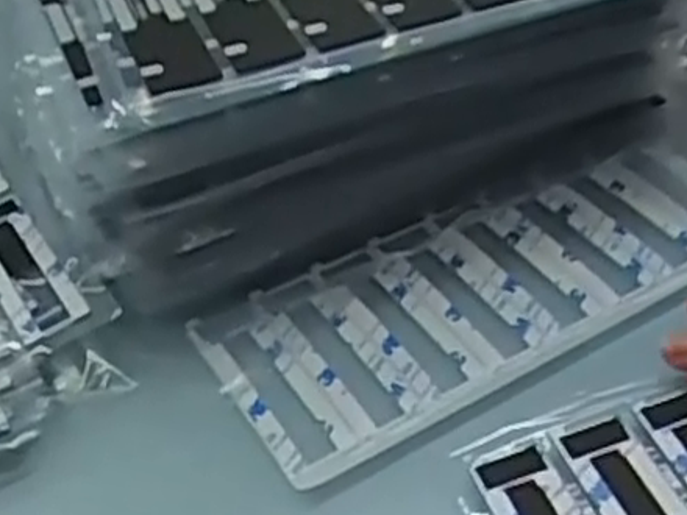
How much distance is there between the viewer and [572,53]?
445mm

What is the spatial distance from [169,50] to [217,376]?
0.415 feet

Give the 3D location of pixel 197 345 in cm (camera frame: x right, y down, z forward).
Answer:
(-5.7, 3.4, 42.3)

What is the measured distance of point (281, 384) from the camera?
1.352 ft

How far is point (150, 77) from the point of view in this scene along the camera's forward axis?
0.400 meters

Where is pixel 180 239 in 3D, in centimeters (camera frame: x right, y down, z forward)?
(-6.3, -0.7, 42.0)

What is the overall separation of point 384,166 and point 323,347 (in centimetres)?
8.0

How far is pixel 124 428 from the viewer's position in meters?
0.405

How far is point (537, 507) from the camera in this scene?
369 mm

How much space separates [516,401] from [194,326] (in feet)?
0.422

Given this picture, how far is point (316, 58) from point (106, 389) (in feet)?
0.482

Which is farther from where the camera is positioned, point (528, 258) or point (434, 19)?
point (528, 258)

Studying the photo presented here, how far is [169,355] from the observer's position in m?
0.418

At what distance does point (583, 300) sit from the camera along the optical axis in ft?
1.428

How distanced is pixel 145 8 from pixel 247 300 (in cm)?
12.8

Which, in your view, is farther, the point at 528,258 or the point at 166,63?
the point at 528,258

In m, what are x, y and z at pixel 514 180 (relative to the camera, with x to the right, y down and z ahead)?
(0.076, -0.035, 0.482)

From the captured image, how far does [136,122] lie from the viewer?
1.279 ft

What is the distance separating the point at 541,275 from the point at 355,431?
0.356 feet

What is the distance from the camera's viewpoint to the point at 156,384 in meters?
0.411
